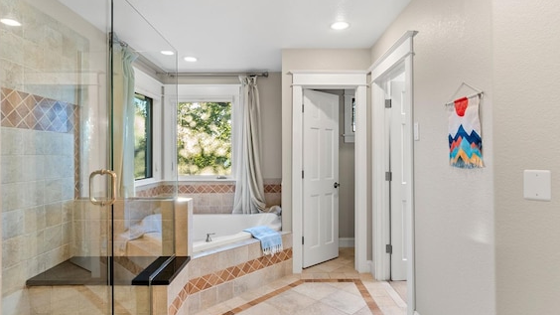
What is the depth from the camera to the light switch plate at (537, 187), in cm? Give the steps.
Edges: (537, 169), (537, 200)
True size across the line of sight: about 12.5 cm
Size in pixels = 200 - 169 = 31 px
Focal length: about 310 px
Depth = focal length * true size / size in pixels = 310 * 12.5 / 31 = 125.0 cm
